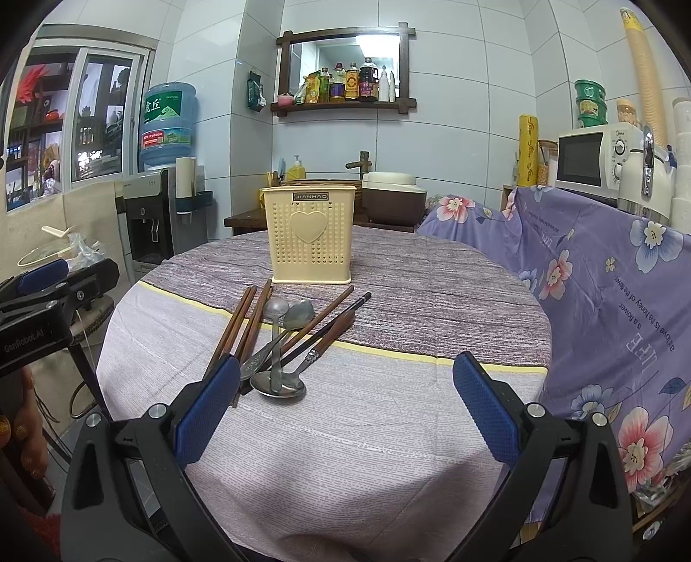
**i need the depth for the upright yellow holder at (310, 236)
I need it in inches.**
15.8

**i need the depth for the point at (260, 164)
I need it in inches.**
50.0

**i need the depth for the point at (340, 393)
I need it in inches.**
8.6

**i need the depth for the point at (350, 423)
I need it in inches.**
7.4

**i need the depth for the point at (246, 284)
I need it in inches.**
16.8

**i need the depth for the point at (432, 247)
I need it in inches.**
25.1

